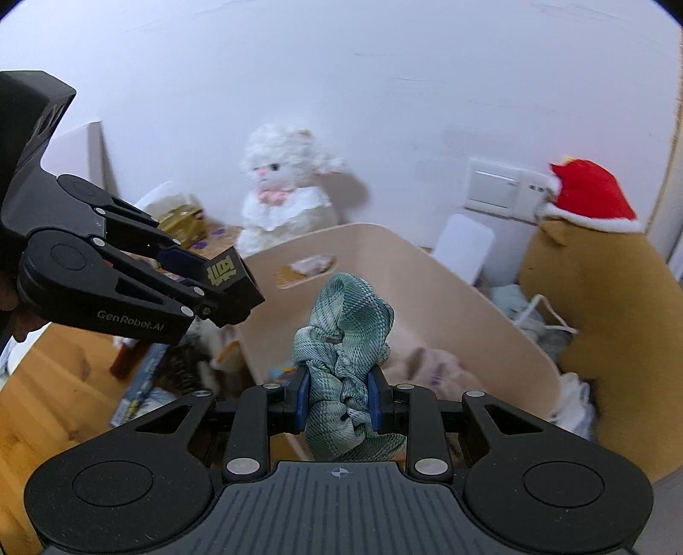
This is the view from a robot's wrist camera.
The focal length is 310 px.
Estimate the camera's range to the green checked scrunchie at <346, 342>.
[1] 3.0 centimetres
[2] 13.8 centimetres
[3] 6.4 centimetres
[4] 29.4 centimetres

2

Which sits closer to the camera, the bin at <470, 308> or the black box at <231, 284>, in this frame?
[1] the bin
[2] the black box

2

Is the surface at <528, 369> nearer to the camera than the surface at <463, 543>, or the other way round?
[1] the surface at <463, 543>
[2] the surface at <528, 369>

1

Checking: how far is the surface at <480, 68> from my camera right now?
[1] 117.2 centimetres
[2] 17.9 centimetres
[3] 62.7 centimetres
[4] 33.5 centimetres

4

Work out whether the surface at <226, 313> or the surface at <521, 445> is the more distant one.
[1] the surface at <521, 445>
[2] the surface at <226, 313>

2

